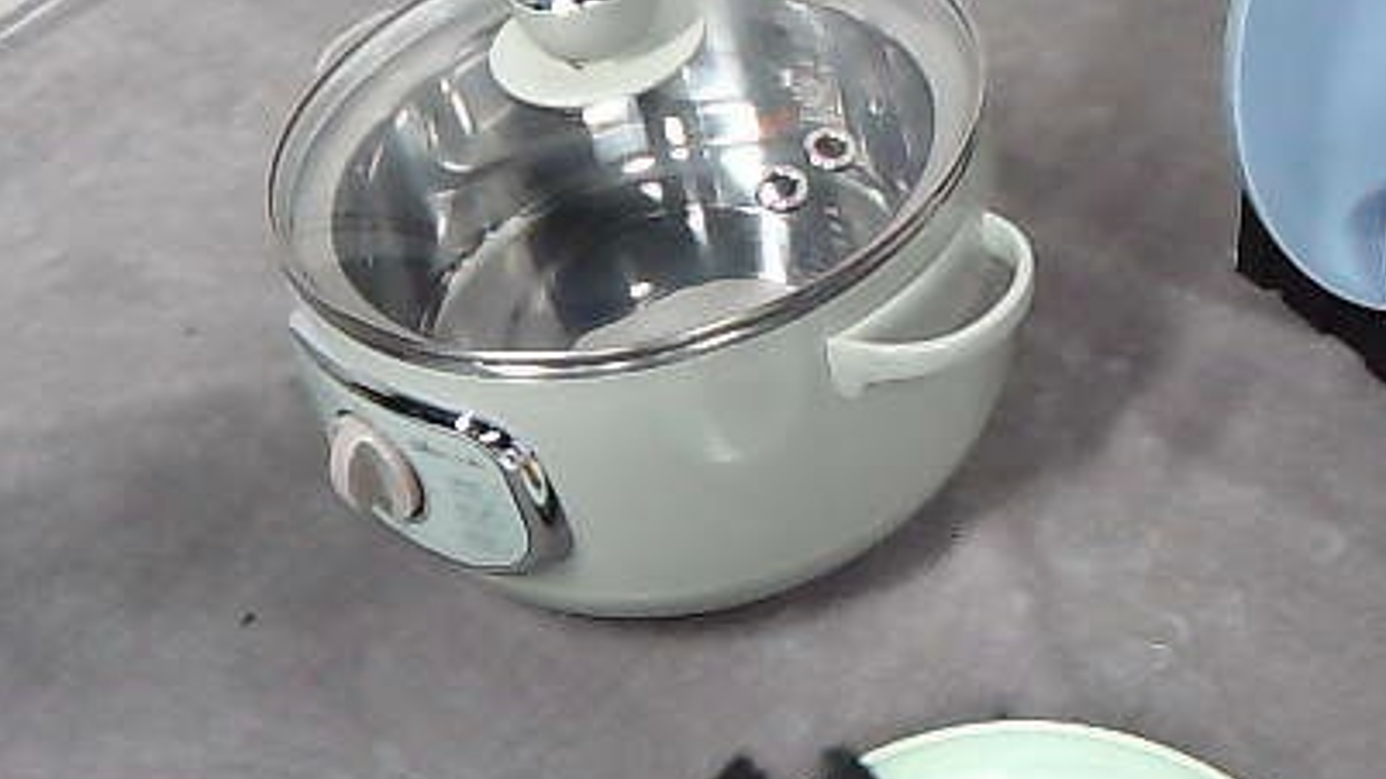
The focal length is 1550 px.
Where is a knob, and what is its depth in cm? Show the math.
Position in the image: (370, 473)
Edge pixels: (333, 436), (413, 516)
Span in pixels = √((413 − 333)² + (516 − 436)²) = 113 px
True span ≈ 3.5 cm
Depth = focal length × true span ÷ span in pixels = 1550 × 3.5 ÷ 113 = 48.0 cm
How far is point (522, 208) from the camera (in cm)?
59.8
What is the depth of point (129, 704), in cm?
55.2
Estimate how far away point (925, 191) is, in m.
0.471
